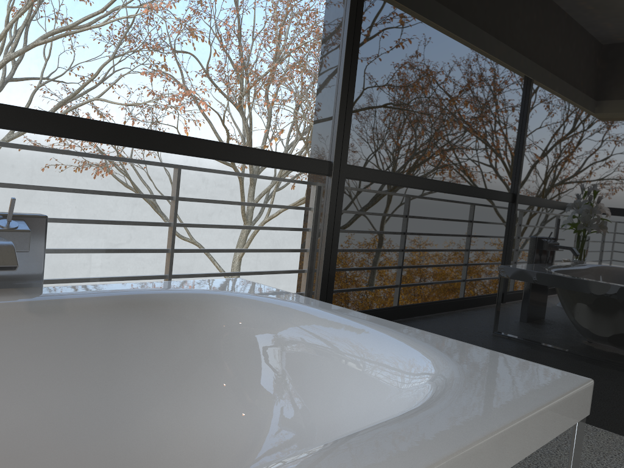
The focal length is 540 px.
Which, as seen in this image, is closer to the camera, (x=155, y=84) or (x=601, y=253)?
(x=601, y=253)

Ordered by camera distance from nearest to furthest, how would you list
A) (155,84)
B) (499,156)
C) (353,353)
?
1. (353,353)
2. (499,156)
3. (155,84)

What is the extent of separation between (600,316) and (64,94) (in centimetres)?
353

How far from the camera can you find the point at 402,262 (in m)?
3.03

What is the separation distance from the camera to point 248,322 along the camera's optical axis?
174 cm

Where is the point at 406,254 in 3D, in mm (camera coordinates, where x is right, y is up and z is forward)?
(525, -144, 3012)

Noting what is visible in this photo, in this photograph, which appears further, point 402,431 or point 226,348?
point 226,348

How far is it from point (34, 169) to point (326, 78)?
480cm

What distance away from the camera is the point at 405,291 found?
3.01 metres

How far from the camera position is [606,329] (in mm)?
2296

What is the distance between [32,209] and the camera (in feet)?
11.5

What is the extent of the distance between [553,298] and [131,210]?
9.43 ft

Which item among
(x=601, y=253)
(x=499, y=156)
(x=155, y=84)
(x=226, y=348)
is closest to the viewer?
(x=226, y=348)

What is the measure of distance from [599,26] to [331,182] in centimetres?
161

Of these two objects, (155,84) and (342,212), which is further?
(155,84)

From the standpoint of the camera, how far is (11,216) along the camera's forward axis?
5.06ft

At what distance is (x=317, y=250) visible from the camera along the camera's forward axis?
24.4 ft

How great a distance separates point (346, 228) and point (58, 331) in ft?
6.80

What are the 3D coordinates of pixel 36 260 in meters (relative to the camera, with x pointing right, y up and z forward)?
(-0.84, -0.10, 1.65)

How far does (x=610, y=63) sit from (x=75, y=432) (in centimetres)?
244

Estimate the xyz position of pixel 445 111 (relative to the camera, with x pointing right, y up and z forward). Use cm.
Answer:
(71, 62, 287)

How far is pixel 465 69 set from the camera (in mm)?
2789

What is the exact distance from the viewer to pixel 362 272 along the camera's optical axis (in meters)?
3.22
